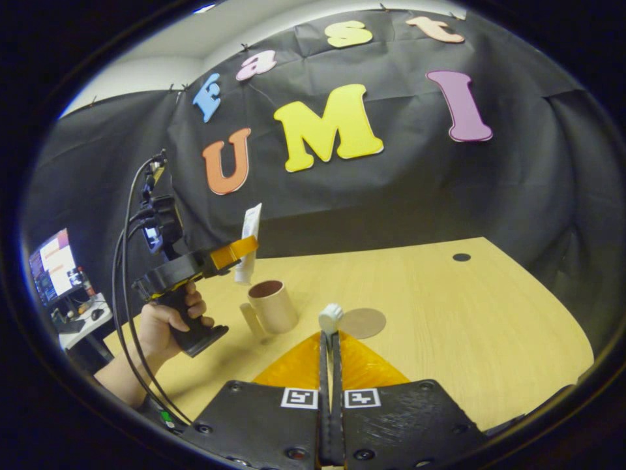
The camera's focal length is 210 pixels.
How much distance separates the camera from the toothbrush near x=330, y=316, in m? 0.129 m
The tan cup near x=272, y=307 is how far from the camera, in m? 0.352 m
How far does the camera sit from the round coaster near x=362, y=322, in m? 0.356 m
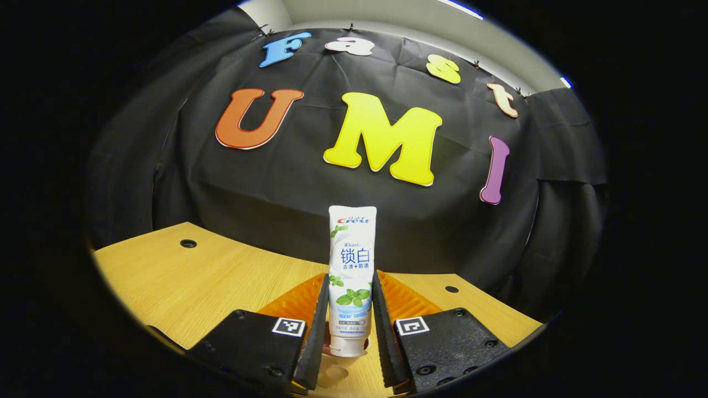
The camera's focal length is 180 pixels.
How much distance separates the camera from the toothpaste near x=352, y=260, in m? 0.123 m
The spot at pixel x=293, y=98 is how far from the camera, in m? 0.478 m
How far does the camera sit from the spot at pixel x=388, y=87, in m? 0.498 m
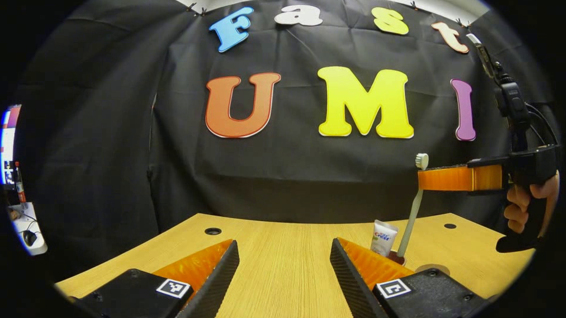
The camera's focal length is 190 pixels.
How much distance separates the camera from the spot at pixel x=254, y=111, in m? 0.653 m
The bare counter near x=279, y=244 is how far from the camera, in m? 0.437 m
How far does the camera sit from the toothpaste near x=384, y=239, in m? 0.238 m
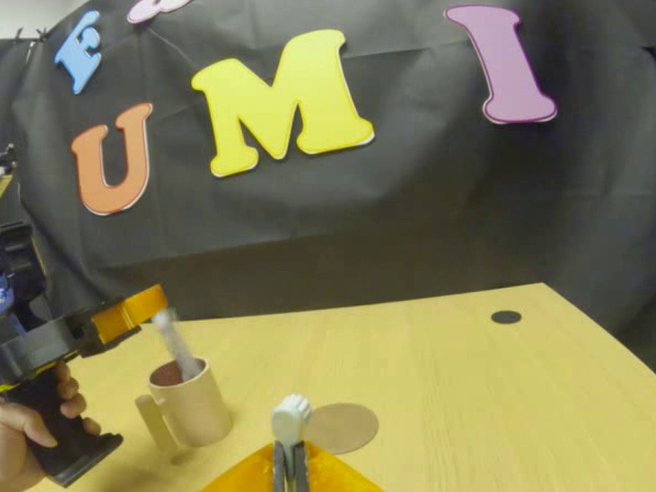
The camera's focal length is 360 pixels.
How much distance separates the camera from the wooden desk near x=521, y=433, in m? 0.274 m
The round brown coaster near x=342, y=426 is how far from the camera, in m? 0.350 m
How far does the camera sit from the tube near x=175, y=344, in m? 0.336 m
